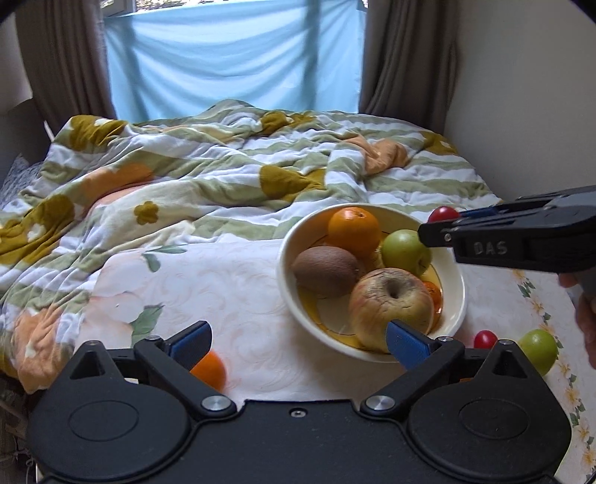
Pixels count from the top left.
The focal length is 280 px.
range to point (248, 321) = 0.258 meters
sensor-to-point (338, 98) distance = 1.298 meters
depth at point (317, 224) = 0.316 meters
camera proximity point (325, 422) vs point (441, 356) = Point (325, 422)
point-to-point distance point (441, 356)–point (338, 98) = 1.520 meters
3D dist point (317, 224) to point (325, 422) = 0.271 meters
